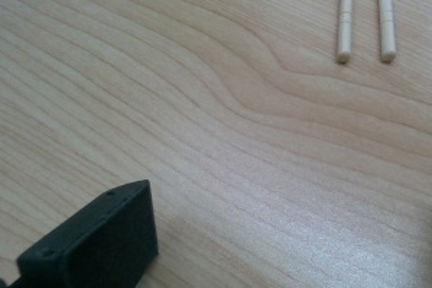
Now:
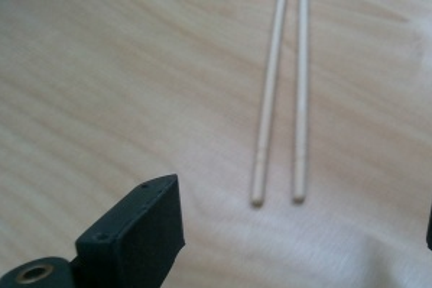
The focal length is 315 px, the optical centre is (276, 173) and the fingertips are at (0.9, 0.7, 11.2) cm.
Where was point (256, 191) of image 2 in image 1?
[343, 47]
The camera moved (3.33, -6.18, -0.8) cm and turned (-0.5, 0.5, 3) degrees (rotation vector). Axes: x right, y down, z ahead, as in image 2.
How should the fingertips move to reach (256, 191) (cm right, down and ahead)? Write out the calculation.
Same point in image 1: (343, 47)
Lens distortion: small
With the camera's turn undone = (343, 47) rotated by (0.5, -0.5, -3) degrees = (334, 41)
Parallax in y = 41 − 191 = -150 px
Pixels from centre = 41 − 173 = -132 px
Depth = (focal length × move down − pixels from centre × move ahead) / parallax = (315 × (-6.18) − (-132) × (-0.8)) / (-150) = (-1946.7 − 105.6) / (-150) = -2052.3 / (-150) = 13.7 cm
Right of the camera = (x − centre x) × depth / focal length = (256 − 276) × 13.7 / 315 = -0.9 cm
Down from the camera = (y − centre y) × depth / focal length = (191 − 173) × 13.7 / 315 = 0.8 cm
Offset = (right, down, depth) − fingertips = (-0.9, 0.8, 13.7) − (0.9, 0.7, 11.2) = (-1.8, 0.1, 2.5) cm
Between the fingers? no
